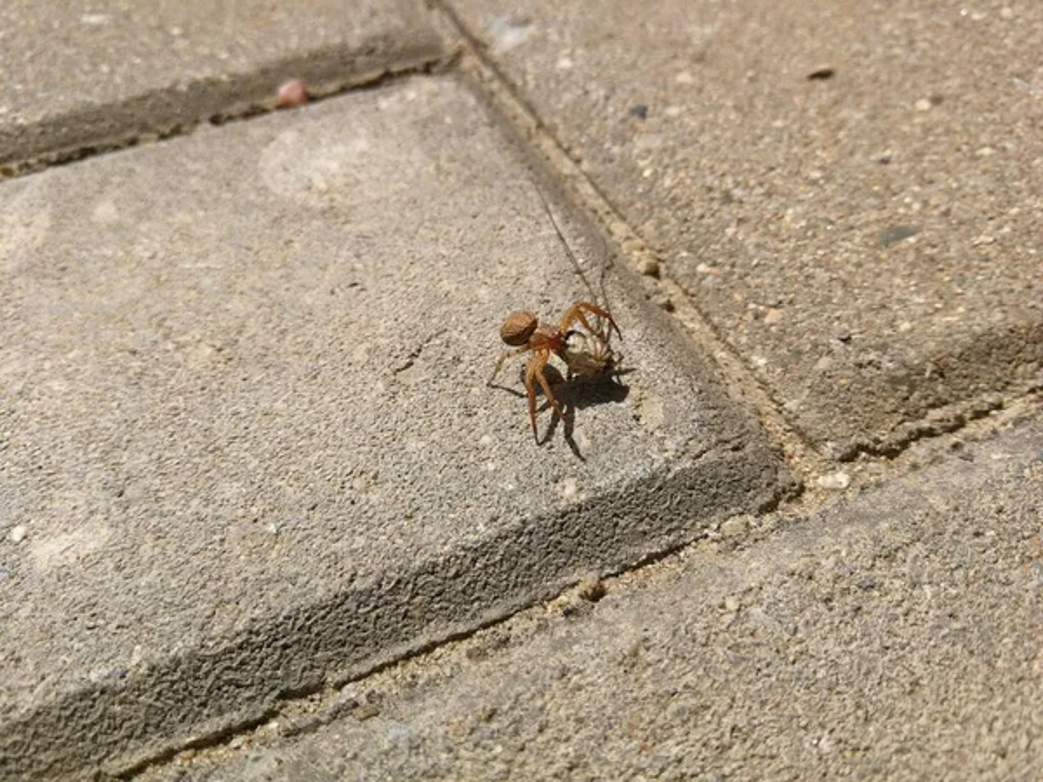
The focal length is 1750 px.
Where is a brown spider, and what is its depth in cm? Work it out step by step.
Pixel: (562, 346)
Endpoints: (492, 371), (617, 329)
Size in the image = sqrt((617 - 492)^2 + (371 - 329)^2) = 132 px
Real size ≈ 1.2 cm
Distance from the camera = focal length * real size / size in the image = 1750 * 1.2 / 132 = 15.9 cm
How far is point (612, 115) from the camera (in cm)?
18.3
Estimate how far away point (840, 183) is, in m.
0.171
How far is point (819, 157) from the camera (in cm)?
17.5
